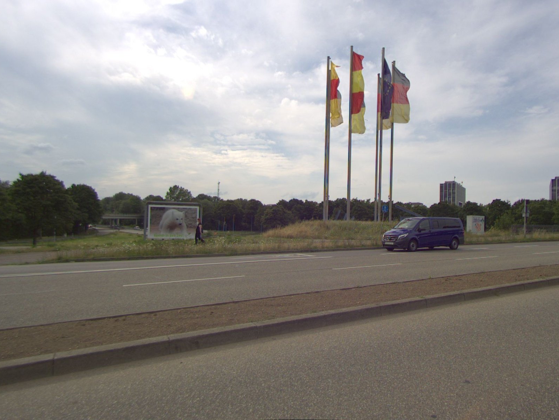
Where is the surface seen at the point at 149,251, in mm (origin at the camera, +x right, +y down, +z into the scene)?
(-6211, 1883, 16876)

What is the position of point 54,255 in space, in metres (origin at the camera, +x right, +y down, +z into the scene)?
(-10.02, 1.96, 16.01)

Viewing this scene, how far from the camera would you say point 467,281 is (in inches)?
272

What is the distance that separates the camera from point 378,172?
123ft

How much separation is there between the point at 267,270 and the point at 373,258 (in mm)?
4845

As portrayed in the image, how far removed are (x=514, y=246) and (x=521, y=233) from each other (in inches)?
550

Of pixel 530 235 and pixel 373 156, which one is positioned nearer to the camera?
pixel 530 235

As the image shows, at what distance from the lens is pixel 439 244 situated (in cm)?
2139

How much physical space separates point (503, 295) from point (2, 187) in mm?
68662

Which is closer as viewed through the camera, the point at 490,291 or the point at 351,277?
the point at 490,291

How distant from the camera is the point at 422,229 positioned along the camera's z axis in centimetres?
1851

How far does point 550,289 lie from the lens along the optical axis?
678cm

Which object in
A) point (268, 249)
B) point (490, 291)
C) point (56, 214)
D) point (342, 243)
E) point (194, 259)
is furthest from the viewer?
point (56, 214)

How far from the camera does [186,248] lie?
58.0 feet

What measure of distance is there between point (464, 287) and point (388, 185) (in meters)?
35.4

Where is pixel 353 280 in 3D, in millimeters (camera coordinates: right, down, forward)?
(1795, 1633, 8197)

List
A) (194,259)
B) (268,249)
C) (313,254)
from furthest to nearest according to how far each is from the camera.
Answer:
(268,249) > (313,254) > (194,259)

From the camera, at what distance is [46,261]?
1508 cm

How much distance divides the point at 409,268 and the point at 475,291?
3.86 metres

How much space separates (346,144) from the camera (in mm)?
37290

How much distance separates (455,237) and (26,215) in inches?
2652

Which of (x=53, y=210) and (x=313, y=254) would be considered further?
(x=53, y=210)

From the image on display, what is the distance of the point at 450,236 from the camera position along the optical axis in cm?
1956
